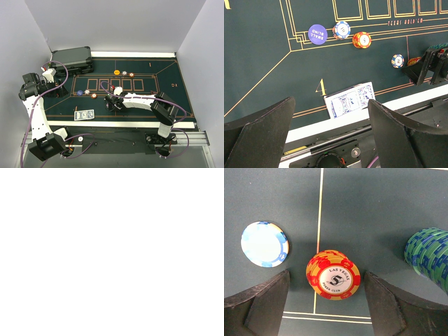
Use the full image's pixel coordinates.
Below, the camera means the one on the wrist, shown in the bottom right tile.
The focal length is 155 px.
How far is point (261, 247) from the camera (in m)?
0.13
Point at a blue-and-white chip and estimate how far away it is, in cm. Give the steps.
Position in the image: (264, 244)
Edge pixels: (241, 244), (288, 244)
Apparent span = 288 - 241 = 47 px
True span ≈ 4.1 cm
Distance = focal length * true span / apparent span = 155 * 4.1 / 47 = 13.5 cm
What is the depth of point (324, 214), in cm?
12.7
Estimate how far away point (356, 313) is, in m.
0.17
